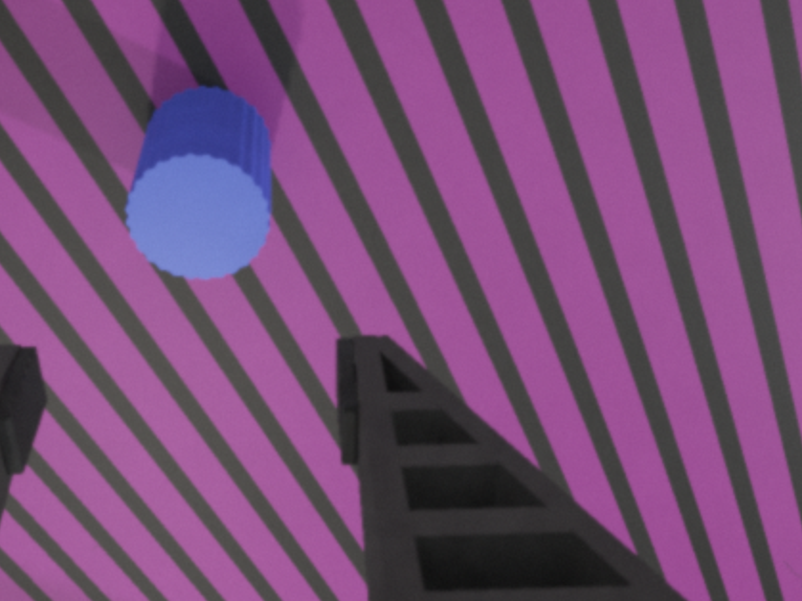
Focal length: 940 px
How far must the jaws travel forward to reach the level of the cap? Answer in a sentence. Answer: The gripper's remaining advance to be level with the cap is 29 mm.
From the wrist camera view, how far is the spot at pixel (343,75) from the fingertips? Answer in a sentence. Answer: Measured at the fingertips, my distance to the spot at pixel (343,75) is 63 mm.
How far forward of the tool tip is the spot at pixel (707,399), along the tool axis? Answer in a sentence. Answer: Looking down the gripper's axis, the fingertips are behind the spot at pixel (707,399) by 58 mm.
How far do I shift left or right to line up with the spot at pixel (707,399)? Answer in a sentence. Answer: Lining my fingers up with the spot at pixel (707,399) takes a sideways move of 102 mm right.
